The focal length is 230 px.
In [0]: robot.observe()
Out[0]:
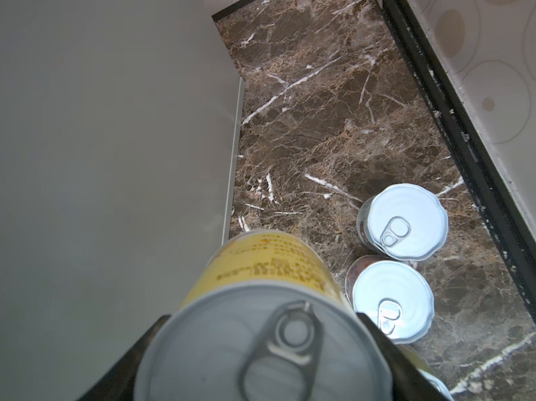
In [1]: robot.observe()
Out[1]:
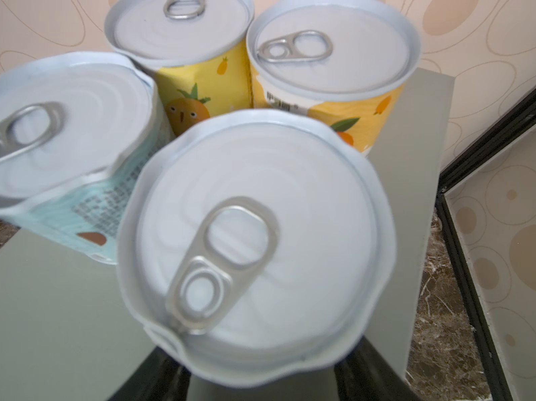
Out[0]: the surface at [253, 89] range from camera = 36.0 cm.
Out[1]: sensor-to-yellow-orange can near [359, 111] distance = 9.0 cm.
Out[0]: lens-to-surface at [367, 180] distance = 30.6 cm.
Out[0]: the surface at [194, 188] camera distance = 24.0 cm.
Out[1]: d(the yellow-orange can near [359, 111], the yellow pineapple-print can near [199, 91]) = 7.5 cm.
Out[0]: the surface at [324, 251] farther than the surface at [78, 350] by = 17.8 cm.
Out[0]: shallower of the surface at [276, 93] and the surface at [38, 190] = The surface at [38, 190].
